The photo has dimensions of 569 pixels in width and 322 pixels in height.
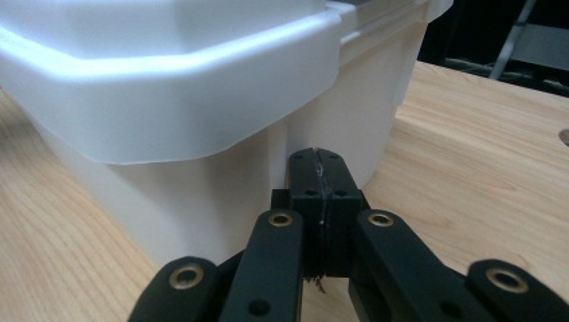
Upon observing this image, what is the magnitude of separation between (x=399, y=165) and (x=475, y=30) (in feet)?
4.687

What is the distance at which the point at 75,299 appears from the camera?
15.0 centimetres

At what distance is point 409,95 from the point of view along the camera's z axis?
31.3 centimetres

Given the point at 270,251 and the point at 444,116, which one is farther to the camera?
the point at 444,116

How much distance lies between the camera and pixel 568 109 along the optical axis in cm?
29.0

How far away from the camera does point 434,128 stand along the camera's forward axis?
0.873 ft

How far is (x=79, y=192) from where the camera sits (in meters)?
0.209

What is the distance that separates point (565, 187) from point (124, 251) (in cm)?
30.2

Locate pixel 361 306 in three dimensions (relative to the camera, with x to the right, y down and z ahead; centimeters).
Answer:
(1.9, 3.6, 7.2)

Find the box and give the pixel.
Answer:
(200, 121)

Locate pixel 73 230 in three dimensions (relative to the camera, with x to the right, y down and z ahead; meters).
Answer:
(-0.134, 0.044, 0.184)

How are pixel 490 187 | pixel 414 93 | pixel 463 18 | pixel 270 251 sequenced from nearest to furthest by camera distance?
pixel 270 251 → pixel 490 187 → pixel 414 93 → pixel 463 18

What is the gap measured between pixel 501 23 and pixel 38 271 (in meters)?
1.630

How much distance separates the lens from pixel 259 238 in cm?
6.6

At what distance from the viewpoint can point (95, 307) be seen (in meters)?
0.147

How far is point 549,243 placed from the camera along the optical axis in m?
0.174

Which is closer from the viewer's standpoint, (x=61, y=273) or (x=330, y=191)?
(x=330, y=191)

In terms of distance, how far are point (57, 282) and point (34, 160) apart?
132mm
